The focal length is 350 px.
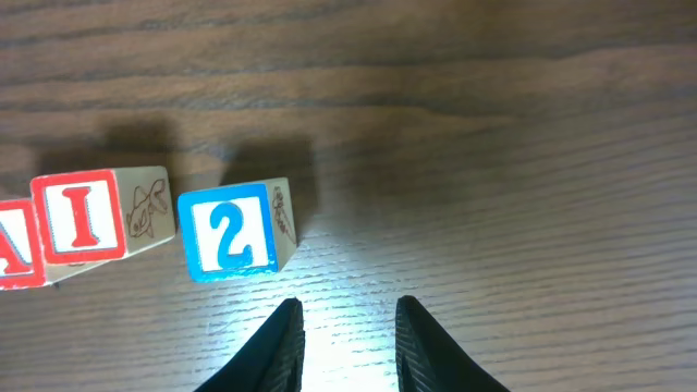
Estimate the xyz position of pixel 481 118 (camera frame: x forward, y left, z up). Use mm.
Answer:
(131, -51, 28)

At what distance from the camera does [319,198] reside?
13.8 cm

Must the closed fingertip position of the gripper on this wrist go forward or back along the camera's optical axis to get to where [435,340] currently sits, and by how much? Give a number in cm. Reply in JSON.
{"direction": "back", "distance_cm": 2.4}

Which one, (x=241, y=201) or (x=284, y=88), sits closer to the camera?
(x=241, y=201)

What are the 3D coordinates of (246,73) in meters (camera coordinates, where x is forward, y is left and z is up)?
(0.136, 0.038, 0.046)

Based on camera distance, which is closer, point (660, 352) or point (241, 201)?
point (241, 201)

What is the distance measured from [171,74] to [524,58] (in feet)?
0.439

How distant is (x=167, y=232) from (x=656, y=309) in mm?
189

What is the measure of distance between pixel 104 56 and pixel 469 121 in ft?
0.475

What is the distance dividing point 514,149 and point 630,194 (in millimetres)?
46

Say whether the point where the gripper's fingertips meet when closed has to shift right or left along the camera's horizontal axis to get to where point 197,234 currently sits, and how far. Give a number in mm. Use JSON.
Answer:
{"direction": "left", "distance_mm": 46}

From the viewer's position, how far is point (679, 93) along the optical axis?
0.125 metres

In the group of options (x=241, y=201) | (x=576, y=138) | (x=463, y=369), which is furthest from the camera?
(x=576, y=138)

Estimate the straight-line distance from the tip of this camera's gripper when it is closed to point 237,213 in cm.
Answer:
4.6

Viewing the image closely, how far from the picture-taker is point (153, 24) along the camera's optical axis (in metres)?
0.136

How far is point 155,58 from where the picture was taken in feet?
0.451

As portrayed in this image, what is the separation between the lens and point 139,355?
0.490ft

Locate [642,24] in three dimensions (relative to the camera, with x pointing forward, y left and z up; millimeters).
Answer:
(124, -105, 60)

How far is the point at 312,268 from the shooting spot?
141mm

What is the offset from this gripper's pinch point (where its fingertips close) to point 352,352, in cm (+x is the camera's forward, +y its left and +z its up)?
(4.8, -0.3, -2.9)

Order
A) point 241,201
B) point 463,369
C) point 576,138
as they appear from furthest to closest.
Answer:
point 576,138 → point 241,201 → point 463,369

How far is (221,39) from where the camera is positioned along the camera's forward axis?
13.5 centimetres

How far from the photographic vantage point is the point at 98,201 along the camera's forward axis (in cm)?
11.2

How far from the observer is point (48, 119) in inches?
5.61

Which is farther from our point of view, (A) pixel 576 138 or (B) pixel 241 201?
(A) pixel 576 138

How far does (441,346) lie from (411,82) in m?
0.095

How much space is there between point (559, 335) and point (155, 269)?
16.4 centimetres
